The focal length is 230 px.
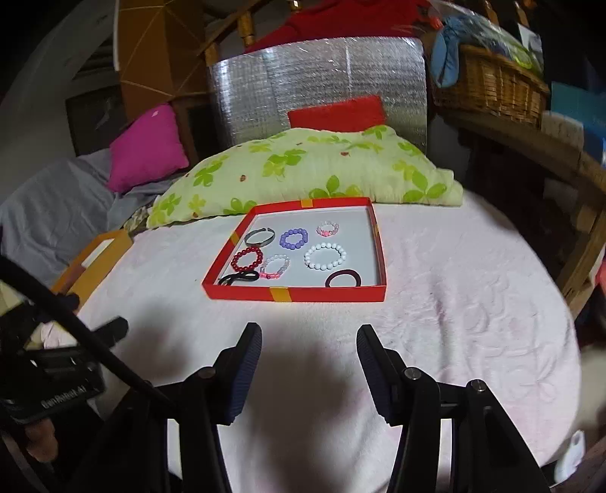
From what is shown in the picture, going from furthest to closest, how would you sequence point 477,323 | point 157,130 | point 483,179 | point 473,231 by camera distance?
point 483,179
point 157,130
point 473,231
point 477,323

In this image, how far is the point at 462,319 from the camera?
254 mm

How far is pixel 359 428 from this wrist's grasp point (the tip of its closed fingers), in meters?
0.141

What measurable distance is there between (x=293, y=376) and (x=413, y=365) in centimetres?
13.4

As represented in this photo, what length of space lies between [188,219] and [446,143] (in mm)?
1103

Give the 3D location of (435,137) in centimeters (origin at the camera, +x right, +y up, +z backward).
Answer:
(58.7, 58.9, -82.3)

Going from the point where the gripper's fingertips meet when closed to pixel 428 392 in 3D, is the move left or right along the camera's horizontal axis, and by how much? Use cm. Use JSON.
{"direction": "right", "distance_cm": 4.1}

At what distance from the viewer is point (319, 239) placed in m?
0.417

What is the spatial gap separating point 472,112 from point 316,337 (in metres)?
0.750

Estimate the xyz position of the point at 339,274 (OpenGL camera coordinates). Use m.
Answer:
(0.048, -0.011, -0.342)

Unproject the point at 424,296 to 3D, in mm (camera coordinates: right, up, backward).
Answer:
(164, -41, -297)

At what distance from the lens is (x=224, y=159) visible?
1.960 ft

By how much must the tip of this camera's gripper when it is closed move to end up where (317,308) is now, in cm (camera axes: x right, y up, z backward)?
(1.2, -1.8, -17.7)

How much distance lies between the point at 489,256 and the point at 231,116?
1.204m

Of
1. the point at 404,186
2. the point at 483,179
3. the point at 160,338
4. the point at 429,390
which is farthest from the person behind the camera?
the point at 483,179

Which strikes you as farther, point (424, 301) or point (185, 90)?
point (185, 90)

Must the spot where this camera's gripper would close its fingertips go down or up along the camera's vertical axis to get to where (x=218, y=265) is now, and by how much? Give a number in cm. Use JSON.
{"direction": "up", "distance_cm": 4.0}

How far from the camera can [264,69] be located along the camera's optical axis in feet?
2.528

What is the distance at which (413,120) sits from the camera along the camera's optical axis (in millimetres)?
789

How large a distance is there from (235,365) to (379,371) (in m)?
0.057

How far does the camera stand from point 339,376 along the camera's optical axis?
0.229m

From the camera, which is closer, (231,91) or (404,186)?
(404,186)

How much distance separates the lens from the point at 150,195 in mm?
733

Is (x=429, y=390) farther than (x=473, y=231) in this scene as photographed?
No

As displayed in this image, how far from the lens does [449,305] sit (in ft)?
0.900

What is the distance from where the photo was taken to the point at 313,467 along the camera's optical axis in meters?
0.160

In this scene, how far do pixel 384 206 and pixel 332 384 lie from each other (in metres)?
0.413
